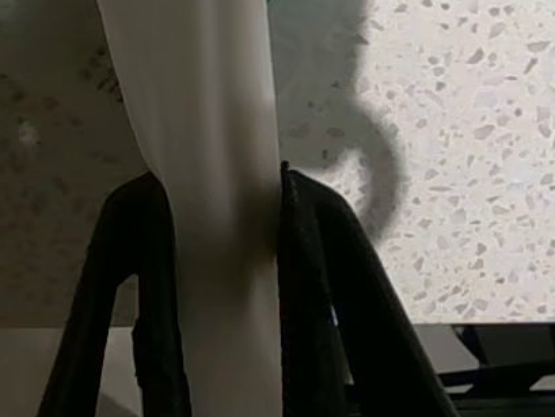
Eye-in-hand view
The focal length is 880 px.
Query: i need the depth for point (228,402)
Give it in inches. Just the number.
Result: 5.2
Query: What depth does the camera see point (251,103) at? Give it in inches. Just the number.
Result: 4.8
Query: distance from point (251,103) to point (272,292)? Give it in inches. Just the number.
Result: 1.1
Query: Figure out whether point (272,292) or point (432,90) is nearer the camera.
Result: point (272,292)
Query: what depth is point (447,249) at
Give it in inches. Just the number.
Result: 10.1
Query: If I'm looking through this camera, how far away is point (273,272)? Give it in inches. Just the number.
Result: 5.2
